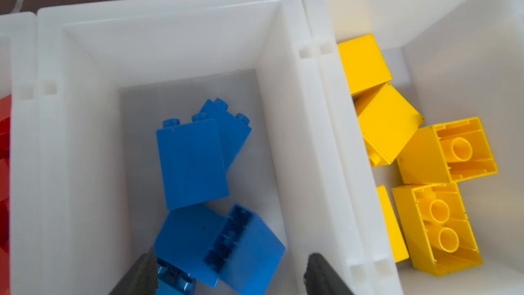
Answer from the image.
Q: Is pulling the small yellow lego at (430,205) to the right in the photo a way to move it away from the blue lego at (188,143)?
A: yes
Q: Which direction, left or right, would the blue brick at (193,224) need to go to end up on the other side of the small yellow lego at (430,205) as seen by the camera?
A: right
